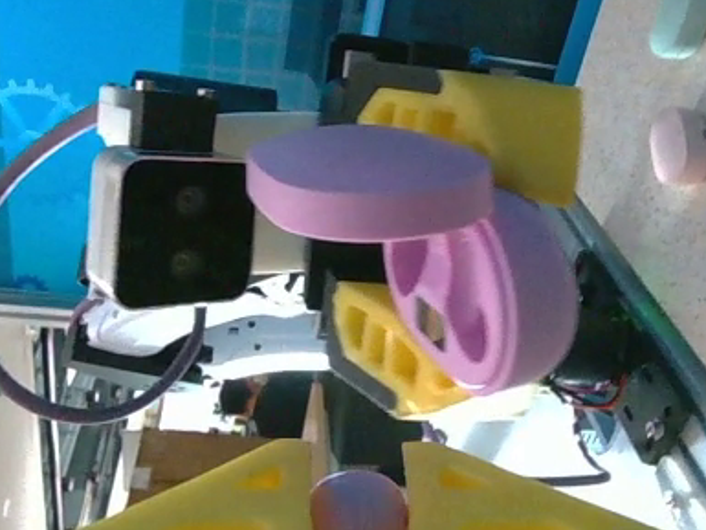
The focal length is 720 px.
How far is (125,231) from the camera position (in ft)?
0.585

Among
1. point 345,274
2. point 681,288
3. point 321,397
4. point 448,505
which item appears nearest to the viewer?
point 448,505

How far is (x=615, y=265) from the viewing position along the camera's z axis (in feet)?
2.021

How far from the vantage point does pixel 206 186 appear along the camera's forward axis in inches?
7.44

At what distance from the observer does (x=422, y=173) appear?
0.431 ft

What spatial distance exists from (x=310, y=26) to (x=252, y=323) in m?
0.353

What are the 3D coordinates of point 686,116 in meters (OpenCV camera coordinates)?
(0.239, -0.107, 0.506)

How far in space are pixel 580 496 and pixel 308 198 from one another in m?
0.611

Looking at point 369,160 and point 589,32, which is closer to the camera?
point 369,160

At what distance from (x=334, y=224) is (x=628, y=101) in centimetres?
56.9

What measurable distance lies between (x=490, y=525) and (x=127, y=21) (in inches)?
29.66

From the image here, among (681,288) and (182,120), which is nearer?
(182,120)

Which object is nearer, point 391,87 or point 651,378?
point 391,87

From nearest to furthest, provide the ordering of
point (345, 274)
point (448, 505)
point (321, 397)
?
point (448, 505) < point (345, 274) < point (321, 397)

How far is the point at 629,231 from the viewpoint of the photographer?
0.601 m

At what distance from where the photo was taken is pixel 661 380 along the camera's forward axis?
531mm

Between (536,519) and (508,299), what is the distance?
6.7 cm

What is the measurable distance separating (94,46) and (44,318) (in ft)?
1.138

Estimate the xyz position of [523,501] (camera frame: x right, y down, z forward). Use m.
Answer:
(0.017, 0.024, 0.074)

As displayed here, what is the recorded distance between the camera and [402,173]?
131mm

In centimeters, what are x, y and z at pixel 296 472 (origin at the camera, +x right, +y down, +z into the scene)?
(-0.6, 2.3, 8.1)

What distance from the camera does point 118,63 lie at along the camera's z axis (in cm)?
75.0

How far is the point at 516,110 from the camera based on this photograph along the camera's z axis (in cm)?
15.2
